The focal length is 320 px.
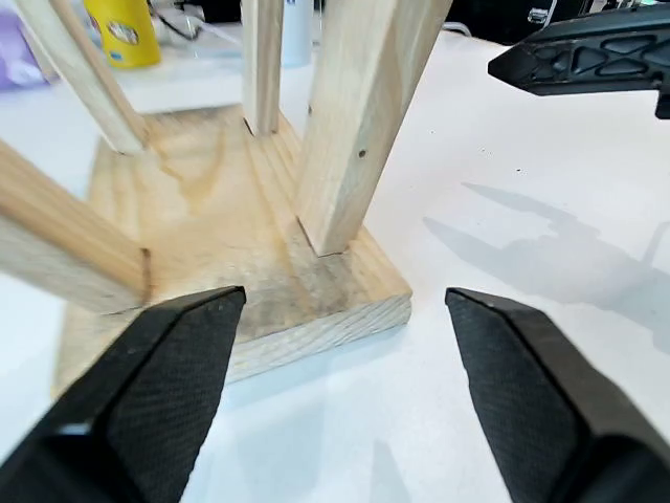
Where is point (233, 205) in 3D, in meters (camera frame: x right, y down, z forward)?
(-0.057, -0.036, 0.168)

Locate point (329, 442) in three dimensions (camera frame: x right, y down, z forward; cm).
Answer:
(-0.4, 6.1, 11.5)

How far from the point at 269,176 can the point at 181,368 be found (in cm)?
15.3

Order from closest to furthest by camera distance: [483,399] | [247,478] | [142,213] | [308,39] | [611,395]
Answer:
1. [611,395]
2. [483,399]
3. [247,478]
4. [142,213]
5. [308,39]

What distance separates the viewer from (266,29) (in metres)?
0.192

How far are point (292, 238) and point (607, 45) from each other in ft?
0.619

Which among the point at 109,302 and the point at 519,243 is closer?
the point at 109,302

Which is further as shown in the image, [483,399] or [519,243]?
[519,243]

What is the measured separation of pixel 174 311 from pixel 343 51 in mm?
90

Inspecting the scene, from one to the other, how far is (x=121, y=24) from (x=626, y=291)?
57.7 cm

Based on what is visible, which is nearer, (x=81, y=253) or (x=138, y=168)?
(x=81, y=253)

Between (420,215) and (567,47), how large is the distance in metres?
0.119

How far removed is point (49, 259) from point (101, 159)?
0.134 m

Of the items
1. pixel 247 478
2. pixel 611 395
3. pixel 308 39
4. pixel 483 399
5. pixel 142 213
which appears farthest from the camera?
pixel 308 39

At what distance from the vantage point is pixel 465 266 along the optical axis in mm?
182

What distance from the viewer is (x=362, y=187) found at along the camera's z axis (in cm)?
12.3

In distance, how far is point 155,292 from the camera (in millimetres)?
123

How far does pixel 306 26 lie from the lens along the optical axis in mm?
437

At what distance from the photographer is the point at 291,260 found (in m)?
0.147

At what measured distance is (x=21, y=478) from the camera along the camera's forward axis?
4.1 centimetres

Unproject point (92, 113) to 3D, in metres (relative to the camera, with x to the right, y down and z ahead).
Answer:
(-0.148, -0.095, 0.188)

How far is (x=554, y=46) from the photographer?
179mm

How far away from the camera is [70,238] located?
93mm
